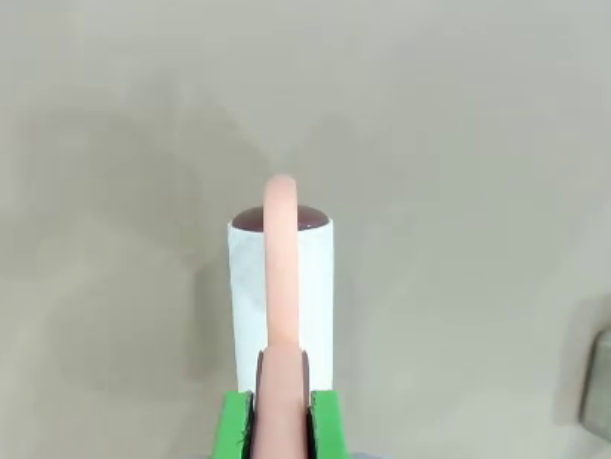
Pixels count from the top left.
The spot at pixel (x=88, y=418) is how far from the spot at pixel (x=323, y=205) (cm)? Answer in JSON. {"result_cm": 17.1}
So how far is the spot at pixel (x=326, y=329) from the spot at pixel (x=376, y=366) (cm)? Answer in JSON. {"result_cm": 14.1}
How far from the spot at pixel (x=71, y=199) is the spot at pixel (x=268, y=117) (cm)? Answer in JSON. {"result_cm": 10.8}
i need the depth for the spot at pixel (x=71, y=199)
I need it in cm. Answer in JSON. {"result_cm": 23.2}
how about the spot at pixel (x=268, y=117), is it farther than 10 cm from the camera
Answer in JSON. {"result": true}
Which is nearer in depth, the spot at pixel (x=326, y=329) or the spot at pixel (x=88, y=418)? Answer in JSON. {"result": "spot at pixel (x=326, y=329)"}
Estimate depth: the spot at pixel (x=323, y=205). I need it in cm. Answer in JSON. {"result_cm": 30.0}
